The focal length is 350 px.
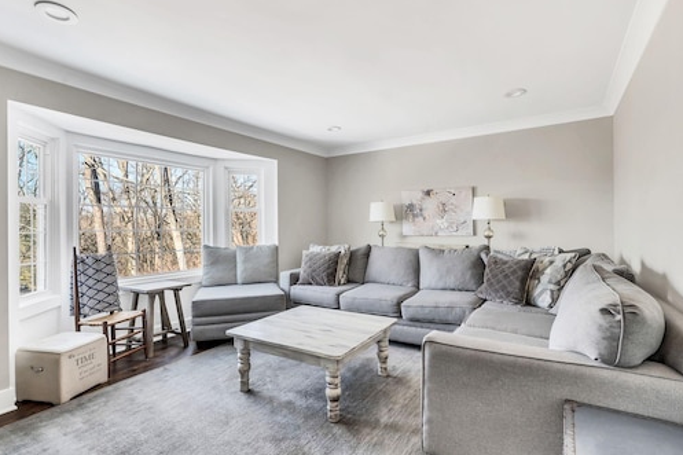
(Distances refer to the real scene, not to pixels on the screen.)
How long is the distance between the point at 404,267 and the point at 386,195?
3.77ft

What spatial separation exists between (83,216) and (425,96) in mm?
3412

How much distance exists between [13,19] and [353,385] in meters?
3.08

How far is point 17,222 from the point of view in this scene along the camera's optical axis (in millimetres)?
2341

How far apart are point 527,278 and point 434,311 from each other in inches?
33.2

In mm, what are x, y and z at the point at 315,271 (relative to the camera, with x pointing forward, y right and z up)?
(4015, -314, -510)

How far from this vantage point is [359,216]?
504cm

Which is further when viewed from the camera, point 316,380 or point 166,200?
point 166,200

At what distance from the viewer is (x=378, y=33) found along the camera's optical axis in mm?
2134

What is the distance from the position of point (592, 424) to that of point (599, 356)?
269 mm

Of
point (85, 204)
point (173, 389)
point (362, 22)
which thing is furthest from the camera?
point (85, 204)

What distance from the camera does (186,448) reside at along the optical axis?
69.7 inches

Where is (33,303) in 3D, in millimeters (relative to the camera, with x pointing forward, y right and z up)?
(2643, -2451, -601)

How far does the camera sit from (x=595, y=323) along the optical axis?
1356 mm

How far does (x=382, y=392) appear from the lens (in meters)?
2.41

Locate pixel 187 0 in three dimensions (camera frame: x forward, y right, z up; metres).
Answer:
(1.77, -0.80, 1.17)

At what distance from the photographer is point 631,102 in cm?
262

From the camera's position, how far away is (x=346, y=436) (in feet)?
6.27

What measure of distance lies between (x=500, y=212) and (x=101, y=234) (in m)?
4.11

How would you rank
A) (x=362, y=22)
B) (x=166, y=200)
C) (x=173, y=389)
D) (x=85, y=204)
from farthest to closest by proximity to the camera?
(x=166, y=200), (x=85, y=204), (x=173, y=389), (x=362, y=22)

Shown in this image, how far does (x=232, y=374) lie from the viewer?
2.67m

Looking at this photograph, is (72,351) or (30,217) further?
(30,217)

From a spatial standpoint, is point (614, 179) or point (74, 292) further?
point (614, 179)
